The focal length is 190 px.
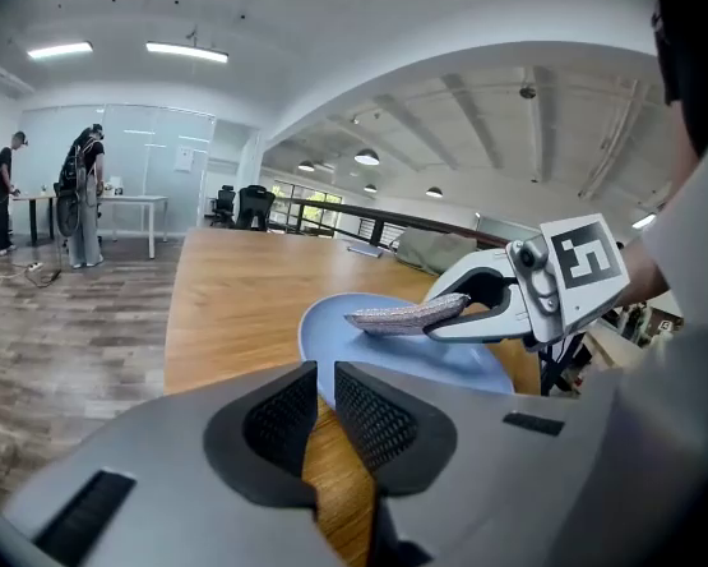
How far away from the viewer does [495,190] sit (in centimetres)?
411.1

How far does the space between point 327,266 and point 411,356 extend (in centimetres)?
35.5

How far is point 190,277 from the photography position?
26.9 cm

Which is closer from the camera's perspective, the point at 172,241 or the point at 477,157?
the point at 172,241

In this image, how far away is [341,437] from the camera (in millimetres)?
126

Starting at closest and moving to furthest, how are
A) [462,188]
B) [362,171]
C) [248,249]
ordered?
[248,249]
[462,188]
[362,171]

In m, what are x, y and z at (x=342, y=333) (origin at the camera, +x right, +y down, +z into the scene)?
(-0.014, 0.062, 0.234)

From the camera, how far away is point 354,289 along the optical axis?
408mm

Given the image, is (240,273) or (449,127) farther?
(449,127)

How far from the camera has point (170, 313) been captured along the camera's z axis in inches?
7.05

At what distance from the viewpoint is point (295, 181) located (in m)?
5.037

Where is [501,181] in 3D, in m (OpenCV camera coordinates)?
(3.880, -2.497, 3.949)

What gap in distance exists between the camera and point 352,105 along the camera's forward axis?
154.2 centimetres

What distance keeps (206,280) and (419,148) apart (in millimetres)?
5380

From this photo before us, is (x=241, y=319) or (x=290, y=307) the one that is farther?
(x=290, y=307)

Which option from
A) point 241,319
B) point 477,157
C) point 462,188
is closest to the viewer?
point 241,319

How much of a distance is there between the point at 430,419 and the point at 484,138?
492.6cm

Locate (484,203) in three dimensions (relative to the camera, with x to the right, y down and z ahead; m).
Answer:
(3.503, -2.034, 4.389)

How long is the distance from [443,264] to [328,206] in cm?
126.7

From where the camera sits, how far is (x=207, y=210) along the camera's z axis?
3527 millimetres

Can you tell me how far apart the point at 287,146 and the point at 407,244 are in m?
5.566

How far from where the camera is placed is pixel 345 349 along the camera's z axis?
20.7 centimetres

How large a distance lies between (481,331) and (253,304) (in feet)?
0.934
